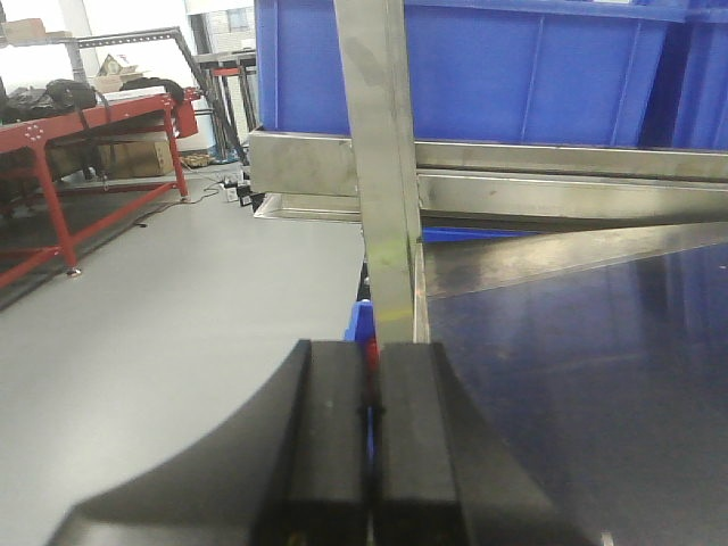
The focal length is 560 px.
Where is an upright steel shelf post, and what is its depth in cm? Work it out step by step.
Position in the image: (381, 170)
Edges: (358, 174), (415, 167)
Span in the image = sqrt((415 - 358)**2 + (174 - 167)**2) = 57 px
Real span ~ 6.1 cm
Distance = focal length * real span / span in the image = 560 * 6.1 / 57 = 59.9 cm
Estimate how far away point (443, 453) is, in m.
0.08
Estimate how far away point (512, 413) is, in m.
0.33
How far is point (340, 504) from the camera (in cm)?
7.5
